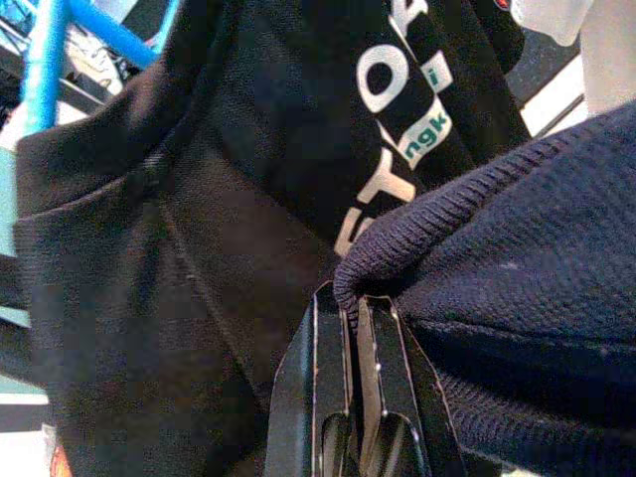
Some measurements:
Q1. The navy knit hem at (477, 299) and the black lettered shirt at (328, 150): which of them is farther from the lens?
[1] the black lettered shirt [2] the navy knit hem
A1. 1

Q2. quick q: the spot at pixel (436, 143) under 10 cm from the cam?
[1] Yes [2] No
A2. 2

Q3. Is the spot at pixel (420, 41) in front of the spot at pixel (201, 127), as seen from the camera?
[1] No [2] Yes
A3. 1

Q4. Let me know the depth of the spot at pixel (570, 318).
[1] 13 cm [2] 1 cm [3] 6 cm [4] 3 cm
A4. 3

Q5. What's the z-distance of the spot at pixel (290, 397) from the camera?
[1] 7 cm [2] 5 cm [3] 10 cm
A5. 1

